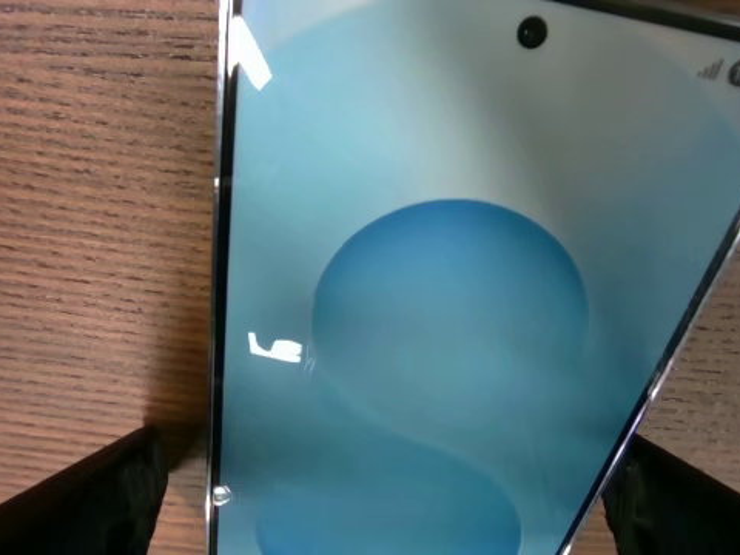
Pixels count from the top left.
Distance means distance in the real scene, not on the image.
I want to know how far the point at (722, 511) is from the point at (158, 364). around 8.9cm
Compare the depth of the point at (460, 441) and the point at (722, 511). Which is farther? the point at (460, 441)
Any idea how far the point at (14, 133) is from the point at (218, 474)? around 6.4cm
